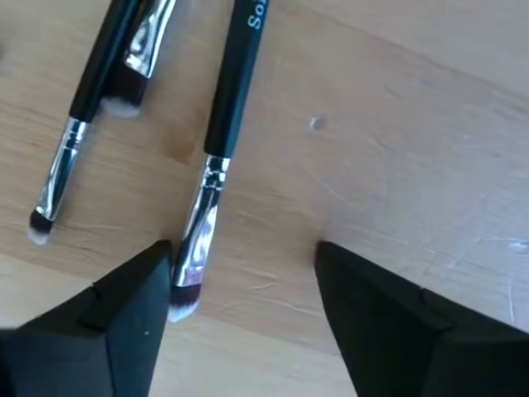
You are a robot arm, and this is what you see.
The metal ferrule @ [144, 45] would vanish from the frame earliest under a pan in which direction, right or left?
A: right
B: left
Answer:
A: right
To tow the metal ferrule toward the nearer side edge of the picture, do you pull it left?
A: no
B: yes
Answer:
B: yes
